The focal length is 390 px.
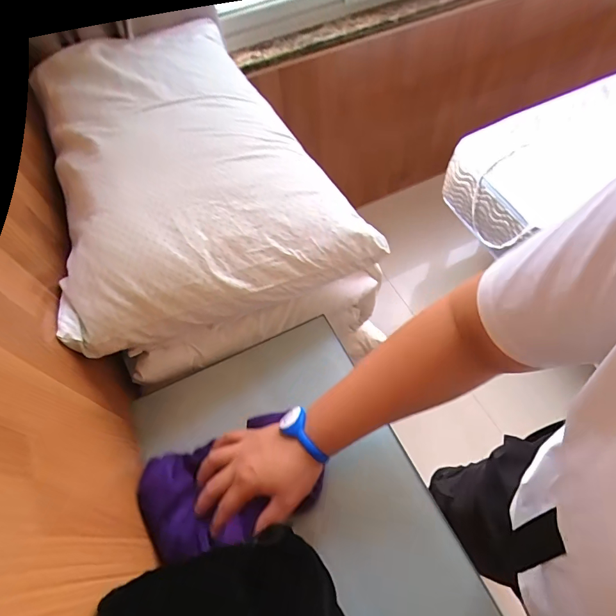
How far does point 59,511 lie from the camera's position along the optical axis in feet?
0.984

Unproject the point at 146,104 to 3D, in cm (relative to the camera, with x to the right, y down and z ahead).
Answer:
(-23.6, -29.6, 57.3)

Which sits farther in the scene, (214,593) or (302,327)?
(302,327)

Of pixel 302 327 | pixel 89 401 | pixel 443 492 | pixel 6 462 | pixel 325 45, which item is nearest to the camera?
pixel 6 462

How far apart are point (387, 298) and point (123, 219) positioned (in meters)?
1.638

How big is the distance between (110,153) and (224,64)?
0.360 metres

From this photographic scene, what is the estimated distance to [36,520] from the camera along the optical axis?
0.273 metres

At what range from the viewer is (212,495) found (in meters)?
0.423

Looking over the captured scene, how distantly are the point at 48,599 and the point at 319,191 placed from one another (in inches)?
19.65

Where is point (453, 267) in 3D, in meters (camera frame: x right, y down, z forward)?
(0.604, -0.169, 1.639)

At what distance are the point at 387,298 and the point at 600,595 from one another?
1.774 metres

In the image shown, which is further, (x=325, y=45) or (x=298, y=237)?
(x=325, y=45)

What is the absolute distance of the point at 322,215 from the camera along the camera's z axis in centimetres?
53.1

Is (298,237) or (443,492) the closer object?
(298,237)

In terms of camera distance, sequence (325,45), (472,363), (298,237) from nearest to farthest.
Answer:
(472,363), (298,237), (325,45)

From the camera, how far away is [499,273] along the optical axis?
1.047 feet

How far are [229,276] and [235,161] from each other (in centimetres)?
17.0

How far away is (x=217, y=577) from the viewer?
0.277 m

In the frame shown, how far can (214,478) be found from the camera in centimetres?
43.0

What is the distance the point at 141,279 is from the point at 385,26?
0.954 m

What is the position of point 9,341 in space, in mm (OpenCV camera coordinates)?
(-254, 29, 335)

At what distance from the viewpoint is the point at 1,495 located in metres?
0.254

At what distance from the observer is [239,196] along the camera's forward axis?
1.665 feet
